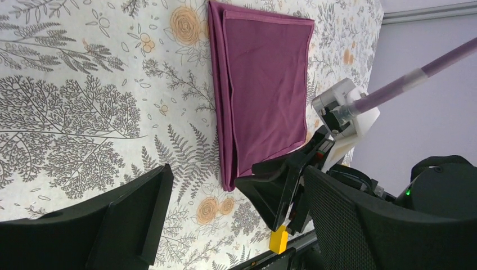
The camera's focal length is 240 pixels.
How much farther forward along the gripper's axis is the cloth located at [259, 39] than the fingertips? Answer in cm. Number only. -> 25.1
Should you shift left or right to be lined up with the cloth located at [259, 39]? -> right
